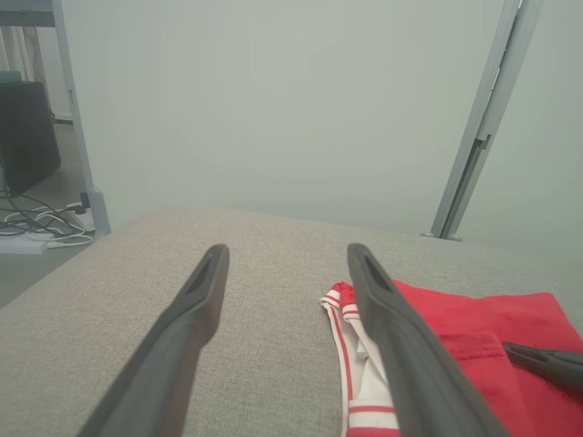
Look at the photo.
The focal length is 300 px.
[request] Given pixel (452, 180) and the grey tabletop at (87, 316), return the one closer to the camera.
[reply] The grey tabletop at (87, 316).
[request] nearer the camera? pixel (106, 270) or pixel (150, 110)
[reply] Pixel (106, 270).
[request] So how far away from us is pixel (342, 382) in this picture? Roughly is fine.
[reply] Roughly 23 cm.
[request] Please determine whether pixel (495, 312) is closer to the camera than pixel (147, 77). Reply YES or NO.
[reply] YES.
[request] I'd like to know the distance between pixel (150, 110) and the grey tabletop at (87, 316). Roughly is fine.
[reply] Roughly 57 cm.
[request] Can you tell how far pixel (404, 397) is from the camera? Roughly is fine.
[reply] Roughly 6 cm.
